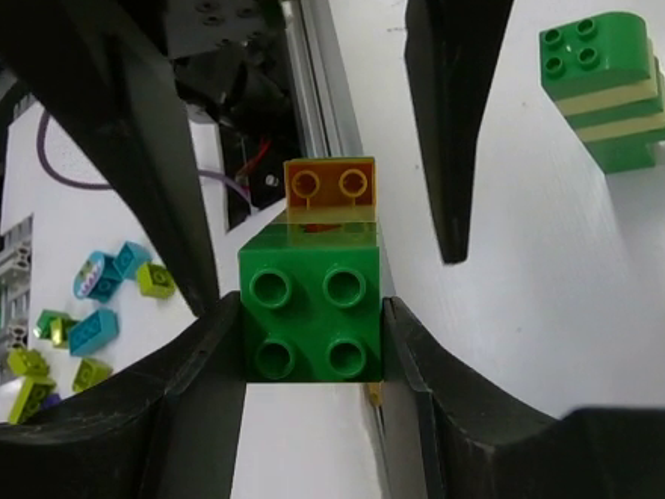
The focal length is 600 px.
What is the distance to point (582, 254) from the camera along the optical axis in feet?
1.280

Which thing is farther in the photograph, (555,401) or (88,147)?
(555,401)

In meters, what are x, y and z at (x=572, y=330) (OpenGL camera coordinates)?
(0.155, -0.052, -0.383)

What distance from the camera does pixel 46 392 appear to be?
0.715 meters

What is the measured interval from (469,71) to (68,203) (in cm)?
78.3

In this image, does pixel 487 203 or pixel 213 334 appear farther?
pixel 487 203

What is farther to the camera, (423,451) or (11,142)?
(11,142)

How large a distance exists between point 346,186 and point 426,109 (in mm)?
57

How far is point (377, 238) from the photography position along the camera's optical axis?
0.142 metres

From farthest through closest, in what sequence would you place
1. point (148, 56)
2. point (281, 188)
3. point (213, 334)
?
point (281, 188) → point (148, 56) → point (213, 334)

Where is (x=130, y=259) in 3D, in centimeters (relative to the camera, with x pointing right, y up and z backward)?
(-22.4, -1.1, -66.2)

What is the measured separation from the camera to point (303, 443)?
1.590 ft

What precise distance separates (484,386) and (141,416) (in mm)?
48

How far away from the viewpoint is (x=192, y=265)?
0.154 meters

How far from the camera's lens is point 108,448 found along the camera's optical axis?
6.2cm

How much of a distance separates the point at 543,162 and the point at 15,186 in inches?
32.17

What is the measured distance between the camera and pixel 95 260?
684mm

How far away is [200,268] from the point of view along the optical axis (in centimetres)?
15.8

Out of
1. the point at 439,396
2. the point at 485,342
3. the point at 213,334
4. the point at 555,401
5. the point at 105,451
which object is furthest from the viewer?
the point at 485,342

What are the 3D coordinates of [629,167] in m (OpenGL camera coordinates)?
(0.192, 0.053, -0.377)

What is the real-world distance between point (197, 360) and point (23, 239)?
870mm

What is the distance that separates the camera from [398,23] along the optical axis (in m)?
0.534

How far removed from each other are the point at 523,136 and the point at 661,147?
94 millimetres
